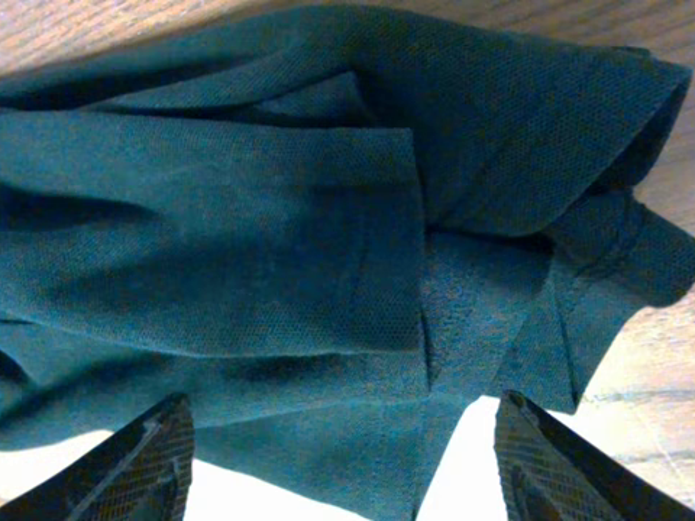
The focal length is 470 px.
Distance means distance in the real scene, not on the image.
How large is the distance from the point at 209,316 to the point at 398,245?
5.6 centimetres

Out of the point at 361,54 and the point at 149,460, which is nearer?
the point at 149,460

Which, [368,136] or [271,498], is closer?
[368,136]

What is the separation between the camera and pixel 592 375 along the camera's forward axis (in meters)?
0.143

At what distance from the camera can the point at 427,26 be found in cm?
11.6

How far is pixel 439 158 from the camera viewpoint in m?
0.121

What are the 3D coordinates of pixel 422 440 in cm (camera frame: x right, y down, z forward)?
(2.5, 6.0, 15.8)

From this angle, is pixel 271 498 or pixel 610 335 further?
pixel 271 498

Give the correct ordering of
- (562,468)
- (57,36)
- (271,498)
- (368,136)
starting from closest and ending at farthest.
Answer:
(562,468) → (368,136) → (57,36) → (271,498)

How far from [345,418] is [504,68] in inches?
4.62

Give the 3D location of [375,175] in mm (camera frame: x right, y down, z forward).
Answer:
(8, -23, 125)

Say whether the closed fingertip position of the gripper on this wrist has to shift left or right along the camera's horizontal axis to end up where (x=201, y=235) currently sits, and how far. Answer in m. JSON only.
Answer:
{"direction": "left", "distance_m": 0.041}

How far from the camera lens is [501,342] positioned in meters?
0.129

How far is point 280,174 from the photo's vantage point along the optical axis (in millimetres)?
129

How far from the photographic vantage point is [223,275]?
13.3 cm

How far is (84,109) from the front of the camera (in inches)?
5.49

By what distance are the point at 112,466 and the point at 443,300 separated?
0.086 m

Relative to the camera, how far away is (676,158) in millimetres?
126

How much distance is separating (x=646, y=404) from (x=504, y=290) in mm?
65

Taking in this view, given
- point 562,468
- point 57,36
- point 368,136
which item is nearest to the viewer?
point 562,468

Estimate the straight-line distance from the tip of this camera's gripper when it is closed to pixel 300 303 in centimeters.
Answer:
4.1

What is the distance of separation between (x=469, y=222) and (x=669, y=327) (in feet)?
0.229

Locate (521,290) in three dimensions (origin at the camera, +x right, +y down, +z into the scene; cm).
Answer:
(4.5, 0.8, 12.2)

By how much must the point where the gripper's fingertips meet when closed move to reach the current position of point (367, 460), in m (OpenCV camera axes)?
(0.008, 0.034, 0.066)

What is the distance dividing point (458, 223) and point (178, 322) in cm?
8.1

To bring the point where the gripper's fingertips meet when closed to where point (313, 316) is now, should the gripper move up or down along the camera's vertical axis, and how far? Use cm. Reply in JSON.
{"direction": "up", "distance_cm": 1.9}

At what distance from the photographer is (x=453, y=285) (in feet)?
0.407
